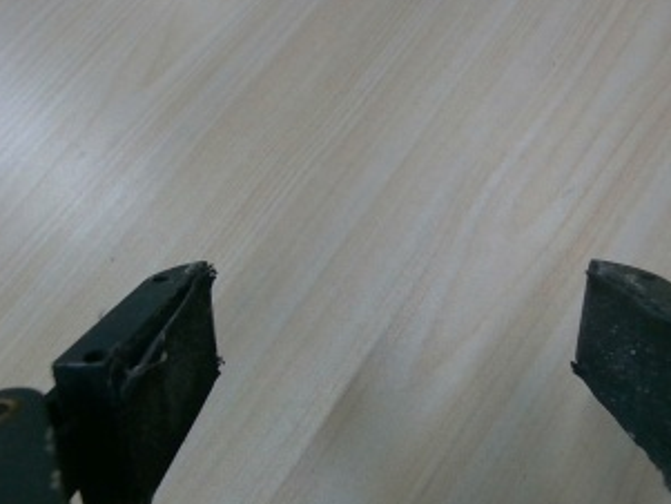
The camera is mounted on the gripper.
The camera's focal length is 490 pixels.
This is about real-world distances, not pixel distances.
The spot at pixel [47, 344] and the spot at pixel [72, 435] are 0.122 m apart.
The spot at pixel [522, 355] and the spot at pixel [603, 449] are 0.027 m apart.
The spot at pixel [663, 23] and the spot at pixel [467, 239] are 0.098 m apart.
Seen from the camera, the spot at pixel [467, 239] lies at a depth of 0.139 m.
